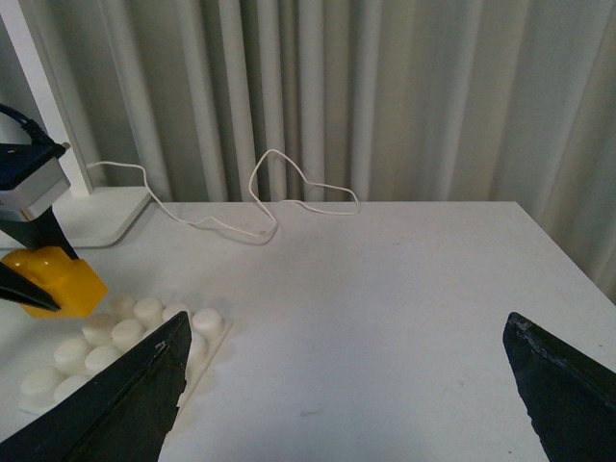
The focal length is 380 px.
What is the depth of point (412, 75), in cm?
54.7
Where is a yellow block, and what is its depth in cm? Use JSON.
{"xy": [75, 288], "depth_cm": 28.3}
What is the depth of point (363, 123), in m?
0.563
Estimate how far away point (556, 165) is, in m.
0.561
